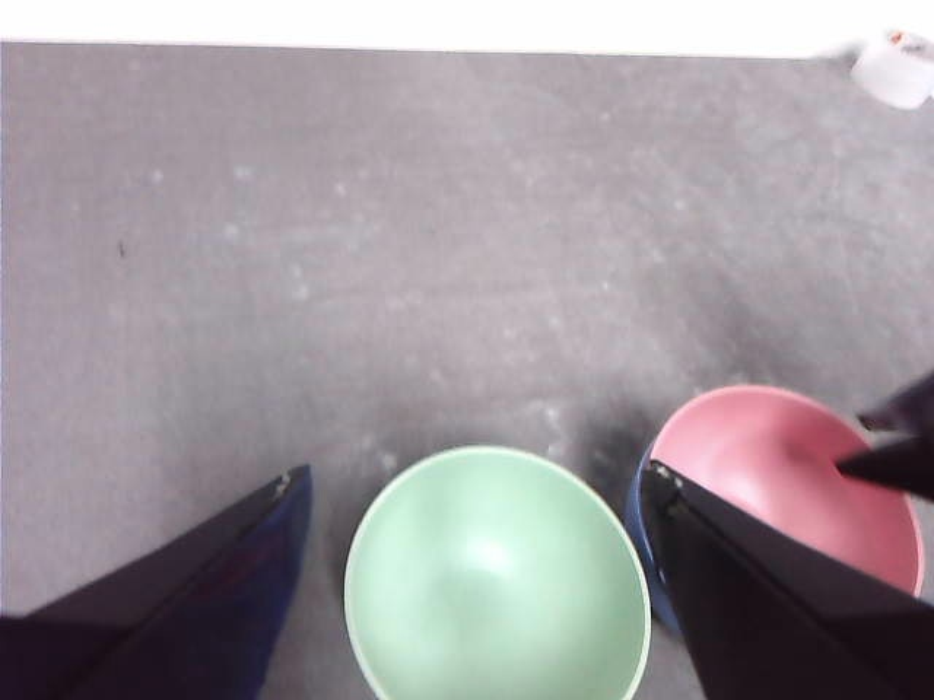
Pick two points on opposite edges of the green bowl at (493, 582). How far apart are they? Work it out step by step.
True span ≈ 15.2 cm
Edge pixels: (346, 573), (641, 573)
Span in pixels = 641 − 346 = 295 px
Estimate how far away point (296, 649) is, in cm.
35.4
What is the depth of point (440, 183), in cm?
62.5
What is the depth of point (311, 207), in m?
0.567
